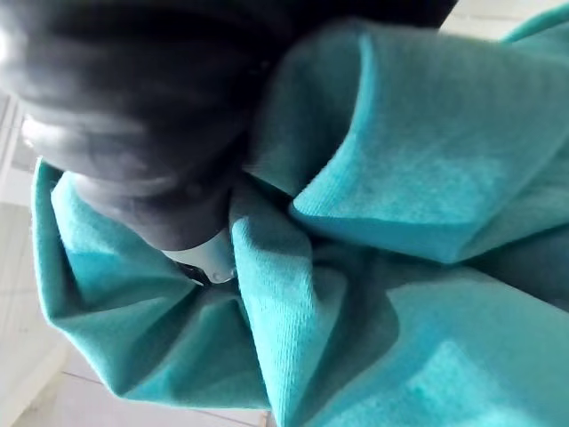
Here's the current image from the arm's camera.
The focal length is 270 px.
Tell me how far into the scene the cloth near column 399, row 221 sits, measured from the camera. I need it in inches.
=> 2.7 inches.
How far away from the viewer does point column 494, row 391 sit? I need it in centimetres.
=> 6.9 centimetres.
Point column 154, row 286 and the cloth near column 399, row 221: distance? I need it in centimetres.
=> 7.9 centimetres.
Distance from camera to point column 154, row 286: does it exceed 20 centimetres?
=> No.
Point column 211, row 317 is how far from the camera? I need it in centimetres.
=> 9.3 centimetres.
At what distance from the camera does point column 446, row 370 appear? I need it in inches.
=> 2.9 inches.
